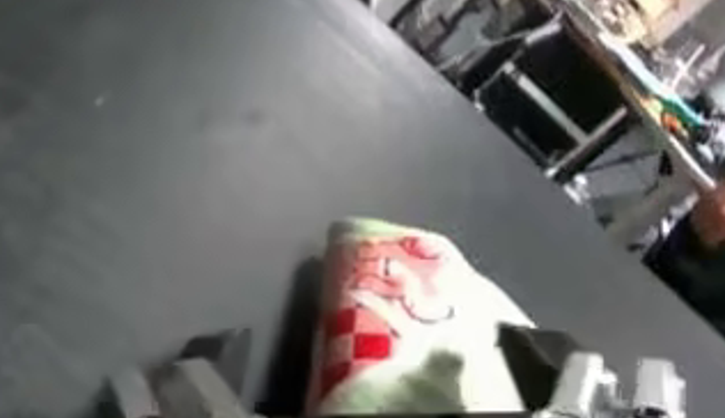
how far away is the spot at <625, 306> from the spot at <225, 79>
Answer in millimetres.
The distance of the spot at <225, 79> from the spot at <625, 306> is about 359 mm.
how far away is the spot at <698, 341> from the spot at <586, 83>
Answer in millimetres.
The distance of the spot at <586, 83> from the spot at <698, 341> is about 3621 mm.
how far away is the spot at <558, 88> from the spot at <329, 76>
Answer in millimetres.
The distance of the spot at <329, 76> from the spot at <558, 88> is about 3871 mm.
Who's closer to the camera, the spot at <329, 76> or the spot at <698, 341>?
For the spot at <329, 76> versus the spot at <698, 341>, closer to the camera is the spot at <329, 76>.
